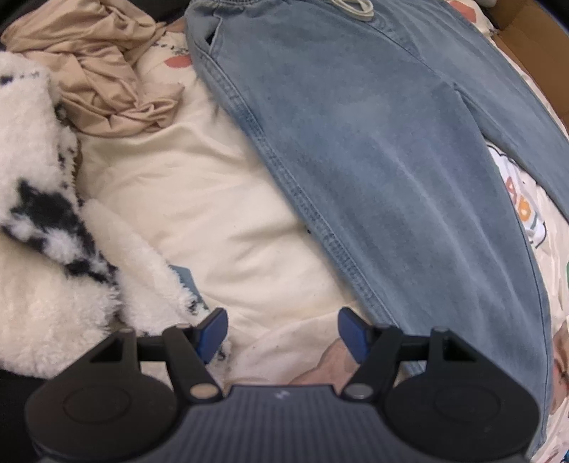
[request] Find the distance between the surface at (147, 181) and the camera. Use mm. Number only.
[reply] 211
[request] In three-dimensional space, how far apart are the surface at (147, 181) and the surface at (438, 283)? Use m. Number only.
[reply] 0.276
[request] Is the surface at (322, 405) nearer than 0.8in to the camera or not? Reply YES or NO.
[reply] NO
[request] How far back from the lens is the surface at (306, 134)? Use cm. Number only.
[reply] 21.4
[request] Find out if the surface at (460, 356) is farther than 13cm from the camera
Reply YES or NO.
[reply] NO
